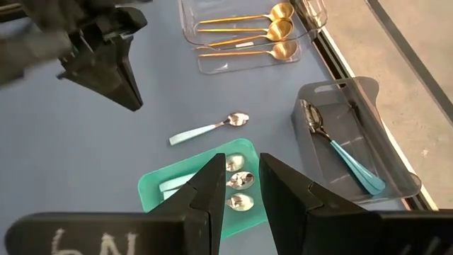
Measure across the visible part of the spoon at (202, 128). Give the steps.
Physical span ~ 15.5 cm
Edges: (169, 138), (248, 116)
Apparent span = sqrt((248 - 169)**2 + (138 - 116)**2) = 82 px
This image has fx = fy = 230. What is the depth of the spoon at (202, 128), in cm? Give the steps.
Distance from the camera = focal length * physical span / apparent span = 230 * 15.5 / 82 = 43.5 cm
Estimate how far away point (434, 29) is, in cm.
154.8
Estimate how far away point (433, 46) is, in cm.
150.1
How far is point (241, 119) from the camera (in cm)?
44.1
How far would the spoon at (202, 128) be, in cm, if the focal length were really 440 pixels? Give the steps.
Distance from the camera = focal length * physical span / apparent span = 440 * 15.5 / 82 = 83.2 cm
